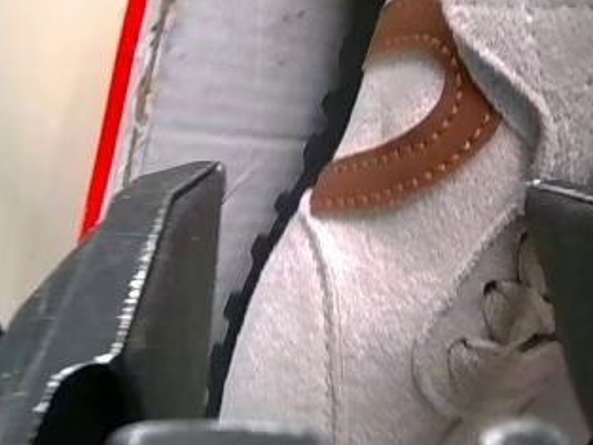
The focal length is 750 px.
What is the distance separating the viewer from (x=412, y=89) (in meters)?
0.12

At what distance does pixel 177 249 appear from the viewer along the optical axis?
0.08 meters

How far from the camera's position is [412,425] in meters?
0.12

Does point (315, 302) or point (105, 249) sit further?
point (315, 302)

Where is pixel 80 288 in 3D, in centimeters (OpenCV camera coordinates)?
(-2.0, 0.6, 7.0)

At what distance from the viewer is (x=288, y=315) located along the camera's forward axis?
0.12 meters

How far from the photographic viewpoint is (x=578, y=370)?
9.3cm

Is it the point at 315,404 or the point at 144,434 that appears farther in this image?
the point at 315,404

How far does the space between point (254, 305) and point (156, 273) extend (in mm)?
61

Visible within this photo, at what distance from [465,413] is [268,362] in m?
0.03

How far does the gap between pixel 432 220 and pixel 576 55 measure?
0.03m

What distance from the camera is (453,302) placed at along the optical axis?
111mm

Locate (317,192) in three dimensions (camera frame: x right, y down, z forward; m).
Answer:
(0.004, -0.005, 0.126)

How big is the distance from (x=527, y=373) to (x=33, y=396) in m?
0.08

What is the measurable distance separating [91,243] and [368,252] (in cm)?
5.1

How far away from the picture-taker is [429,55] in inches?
4.45

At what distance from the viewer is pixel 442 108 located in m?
0.11

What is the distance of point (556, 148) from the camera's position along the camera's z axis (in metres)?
0.10

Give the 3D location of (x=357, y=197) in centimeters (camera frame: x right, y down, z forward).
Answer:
(1.0, -0.4, 12.0)
